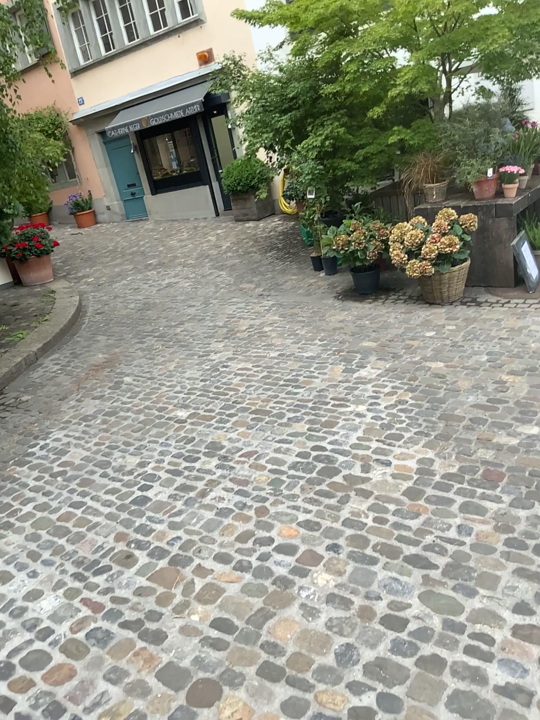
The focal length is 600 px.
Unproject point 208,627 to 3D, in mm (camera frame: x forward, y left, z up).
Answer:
(2074, 210, -955)

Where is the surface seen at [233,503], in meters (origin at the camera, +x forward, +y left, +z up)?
(2.76, 0.16, -0.70)

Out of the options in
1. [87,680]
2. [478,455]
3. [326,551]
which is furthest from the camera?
[478,455]

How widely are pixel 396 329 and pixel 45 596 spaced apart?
3116mm

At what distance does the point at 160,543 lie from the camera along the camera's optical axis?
2.59 meters

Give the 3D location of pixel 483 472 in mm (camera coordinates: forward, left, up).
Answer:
(2650, -954, -534)

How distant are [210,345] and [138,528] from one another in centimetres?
243

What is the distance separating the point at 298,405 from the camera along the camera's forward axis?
3.63 m

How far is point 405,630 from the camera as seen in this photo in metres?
1.91

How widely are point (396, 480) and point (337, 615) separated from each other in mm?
830

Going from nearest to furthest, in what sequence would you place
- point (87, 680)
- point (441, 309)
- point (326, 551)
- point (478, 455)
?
point (87, 680) → point (326, 551) → point (478, 455) → point (441, 309)

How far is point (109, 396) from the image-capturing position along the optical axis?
4.32m

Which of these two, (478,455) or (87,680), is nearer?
(87,680)

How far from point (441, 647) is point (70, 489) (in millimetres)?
2082

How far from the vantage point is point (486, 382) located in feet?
11.4

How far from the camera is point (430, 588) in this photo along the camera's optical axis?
207 cm

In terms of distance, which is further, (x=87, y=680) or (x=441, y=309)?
(x=441, y=309)

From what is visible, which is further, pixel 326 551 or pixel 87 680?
pixel 326 551

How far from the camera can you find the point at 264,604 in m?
2.13

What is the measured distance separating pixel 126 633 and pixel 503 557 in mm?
1374

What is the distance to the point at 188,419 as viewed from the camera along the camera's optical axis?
12.2ft

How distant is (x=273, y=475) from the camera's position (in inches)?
115

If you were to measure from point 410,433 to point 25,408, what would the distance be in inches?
113
